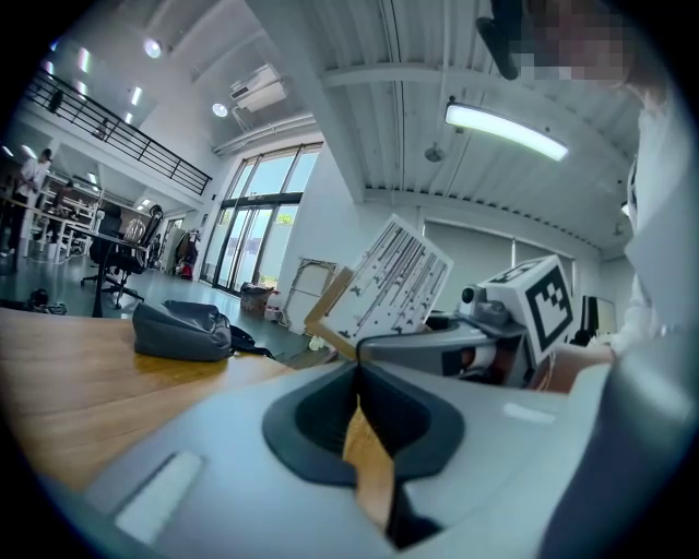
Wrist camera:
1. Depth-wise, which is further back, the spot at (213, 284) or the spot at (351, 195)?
The spot at (213, 284).
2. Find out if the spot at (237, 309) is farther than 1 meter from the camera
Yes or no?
Yes.
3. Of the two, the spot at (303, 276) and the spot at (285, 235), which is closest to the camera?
The spot at (303, 276).
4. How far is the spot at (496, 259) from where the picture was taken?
2.30 meters.
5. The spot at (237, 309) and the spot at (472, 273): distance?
4.06 meters.
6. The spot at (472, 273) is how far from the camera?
2.36 meters.
